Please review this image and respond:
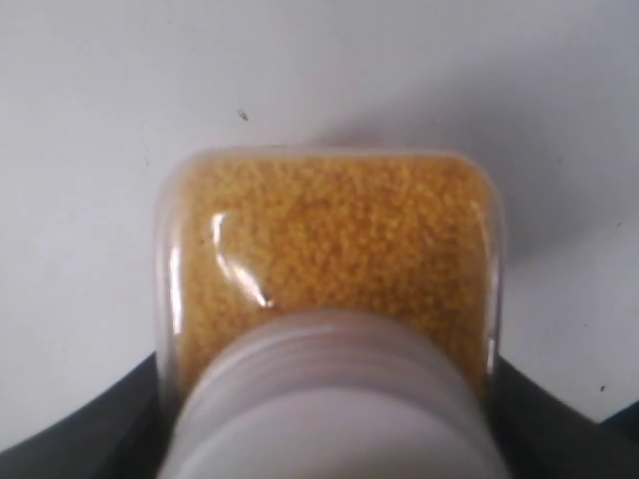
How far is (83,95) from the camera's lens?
0.647 ft

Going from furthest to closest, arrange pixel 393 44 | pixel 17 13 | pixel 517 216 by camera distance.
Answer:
pixel 517 216, pixel 393 44, pixel 17 13

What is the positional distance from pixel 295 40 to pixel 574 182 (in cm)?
15.2

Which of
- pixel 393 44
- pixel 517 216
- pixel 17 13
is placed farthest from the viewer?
pixel 517 216

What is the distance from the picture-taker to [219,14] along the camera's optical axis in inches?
7.95

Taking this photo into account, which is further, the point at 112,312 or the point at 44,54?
the point at 112,312

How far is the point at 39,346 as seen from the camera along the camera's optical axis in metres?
0.208

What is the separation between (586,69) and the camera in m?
0.240

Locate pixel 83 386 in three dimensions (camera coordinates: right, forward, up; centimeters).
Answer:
(-9.8, 21.4, -6.1)

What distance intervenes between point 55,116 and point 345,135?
11.8 cm

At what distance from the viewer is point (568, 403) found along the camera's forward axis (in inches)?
10.52

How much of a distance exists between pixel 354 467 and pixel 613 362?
10.10 inches

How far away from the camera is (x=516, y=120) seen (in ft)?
0.776

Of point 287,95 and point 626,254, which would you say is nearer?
point 287,95

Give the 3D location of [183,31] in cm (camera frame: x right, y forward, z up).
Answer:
(-5.5, 20.0, 8.4)

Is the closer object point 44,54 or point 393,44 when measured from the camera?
point 44,54

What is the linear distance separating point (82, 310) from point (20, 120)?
7.9 centimetres

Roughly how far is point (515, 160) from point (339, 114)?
0.089m

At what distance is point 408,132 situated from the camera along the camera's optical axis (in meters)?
0.227

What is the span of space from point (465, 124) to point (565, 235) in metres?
0.077

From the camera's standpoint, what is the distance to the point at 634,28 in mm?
241

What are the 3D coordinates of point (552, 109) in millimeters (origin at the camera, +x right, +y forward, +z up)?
(111, 240, 62)

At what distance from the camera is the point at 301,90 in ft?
0.702
